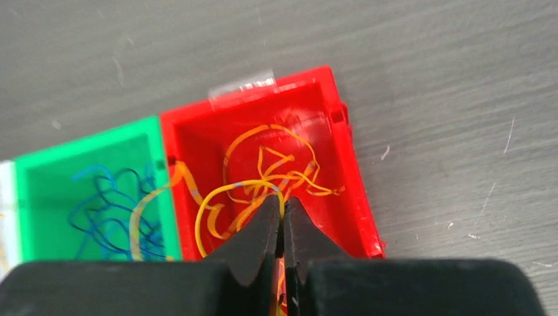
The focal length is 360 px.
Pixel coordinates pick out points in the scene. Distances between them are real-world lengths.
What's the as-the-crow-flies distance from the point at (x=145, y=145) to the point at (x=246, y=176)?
8.5 centimeters
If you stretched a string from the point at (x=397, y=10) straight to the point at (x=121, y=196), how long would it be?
28.7 centimeters
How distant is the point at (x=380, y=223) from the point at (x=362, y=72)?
12.4 centimeters
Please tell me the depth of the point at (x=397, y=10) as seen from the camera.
30.2 centimeters
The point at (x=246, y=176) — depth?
30.3 centimeters
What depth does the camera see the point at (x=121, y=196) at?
31.7 centimeters
